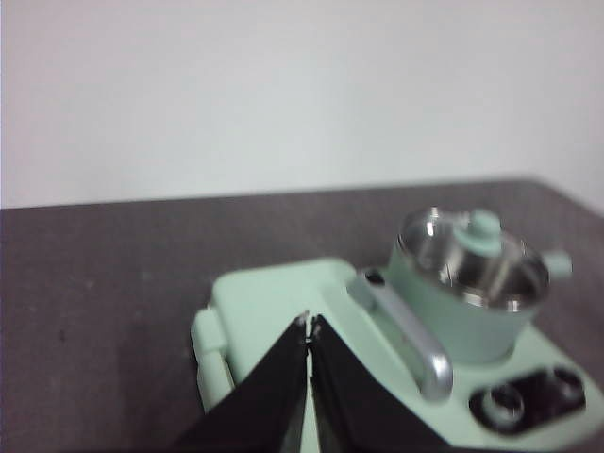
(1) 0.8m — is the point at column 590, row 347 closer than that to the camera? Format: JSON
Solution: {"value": true}
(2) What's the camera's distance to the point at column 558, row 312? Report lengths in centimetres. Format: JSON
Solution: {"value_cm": 62.9}
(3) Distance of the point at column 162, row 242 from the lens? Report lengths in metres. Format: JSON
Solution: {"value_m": 0.619}
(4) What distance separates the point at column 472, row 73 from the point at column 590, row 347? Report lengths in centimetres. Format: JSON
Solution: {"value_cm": 53.8}
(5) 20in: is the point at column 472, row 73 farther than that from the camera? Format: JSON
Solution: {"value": true}
